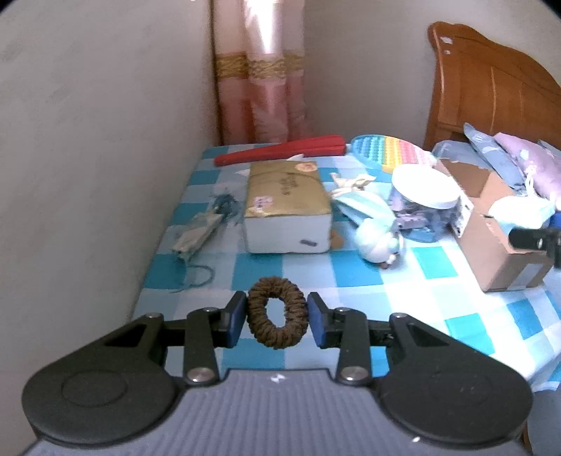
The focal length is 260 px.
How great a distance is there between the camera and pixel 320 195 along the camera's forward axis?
28.5 cm

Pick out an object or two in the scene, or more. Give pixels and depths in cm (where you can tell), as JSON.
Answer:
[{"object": "mask", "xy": [518, 210]}, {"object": "brown hair scrunchie", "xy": [277, 316]}, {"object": "white-lidded jar", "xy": [424, 203], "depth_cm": 27.4}, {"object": "red folded fan", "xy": [280, 154]}, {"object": "rainbow pop mat", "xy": [389, 154], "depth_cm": 50.3}, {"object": "gold-wrapped box", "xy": [288, 207], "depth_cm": 26.7}]

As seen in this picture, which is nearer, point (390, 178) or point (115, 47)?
point (115, 47)

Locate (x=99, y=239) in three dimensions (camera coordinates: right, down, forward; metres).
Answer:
(-0.158, 0.005, 0.193)

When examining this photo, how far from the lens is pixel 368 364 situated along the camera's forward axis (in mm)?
61

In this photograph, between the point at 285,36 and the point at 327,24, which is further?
the point at 327,24

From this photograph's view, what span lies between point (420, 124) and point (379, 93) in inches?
10.92

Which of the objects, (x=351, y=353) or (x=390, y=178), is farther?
(x=390, y=178)

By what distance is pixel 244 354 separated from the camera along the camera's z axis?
206 mm

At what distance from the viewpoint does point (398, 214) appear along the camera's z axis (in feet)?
1.059

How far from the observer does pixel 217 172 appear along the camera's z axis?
46.1 cm

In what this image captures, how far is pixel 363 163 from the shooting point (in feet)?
1.591

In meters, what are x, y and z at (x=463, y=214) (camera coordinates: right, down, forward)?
(0.244, -0.026, 0.280)

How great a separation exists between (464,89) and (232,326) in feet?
4.332

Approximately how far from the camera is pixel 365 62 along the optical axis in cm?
93.3

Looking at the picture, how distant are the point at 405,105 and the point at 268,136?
86.5 centimetres

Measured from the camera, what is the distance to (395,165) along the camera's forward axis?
1.507 ft

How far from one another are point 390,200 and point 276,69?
386 millimetres
